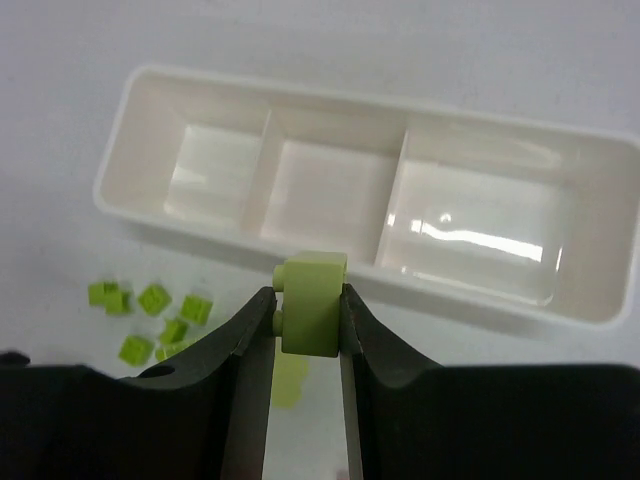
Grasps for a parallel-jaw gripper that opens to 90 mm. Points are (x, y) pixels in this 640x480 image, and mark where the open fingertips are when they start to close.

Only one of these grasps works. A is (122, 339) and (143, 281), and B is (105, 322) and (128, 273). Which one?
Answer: B

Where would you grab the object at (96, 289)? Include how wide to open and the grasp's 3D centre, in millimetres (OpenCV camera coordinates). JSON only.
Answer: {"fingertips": [[106, 323], [127, 272]], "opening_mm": 41, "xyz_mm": [-152, 41, 291]}

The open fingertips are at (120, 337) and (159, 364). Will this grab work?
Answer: Yes

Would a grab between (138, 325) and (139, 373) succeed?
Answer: Yes

